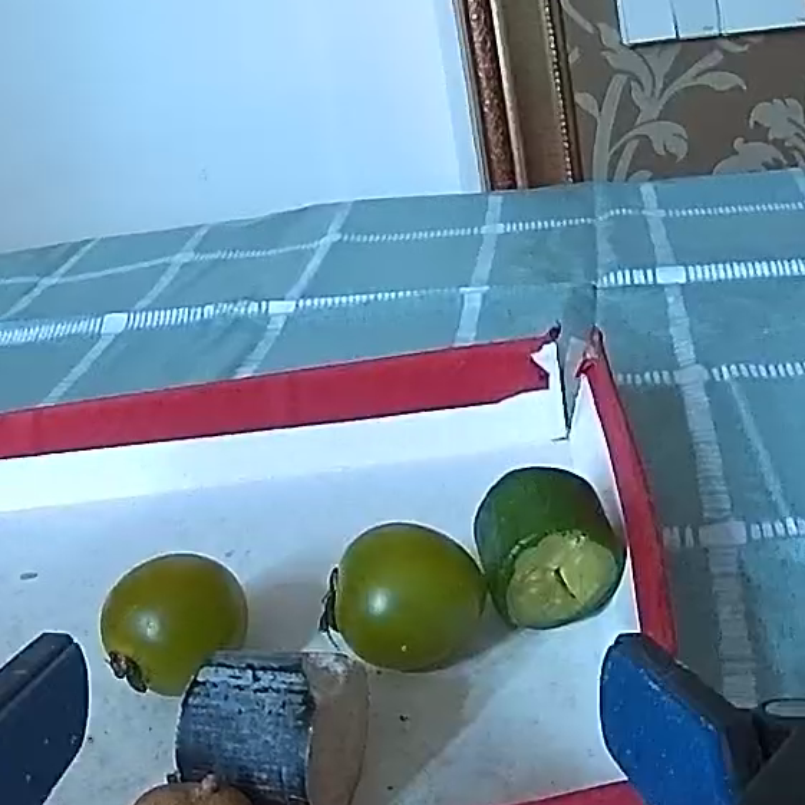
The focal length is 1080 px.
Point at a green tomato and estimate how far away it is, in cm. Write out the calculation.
Location: (408, 590)
Opposite edges: (334, 573), (479, 622)
Span in pixels = sqrt((479 - 334)^2 + (622 - 573)^2) = 153 px
True span: about 3.5 cm
Distance from the camera = focal length * true span / span in pixels = 1080 * 3.5 / 153 = 24.7 cm
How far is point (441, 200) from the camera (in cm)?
63.1
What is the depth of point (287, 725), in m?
0.195
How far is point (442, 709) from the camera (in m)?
0.236
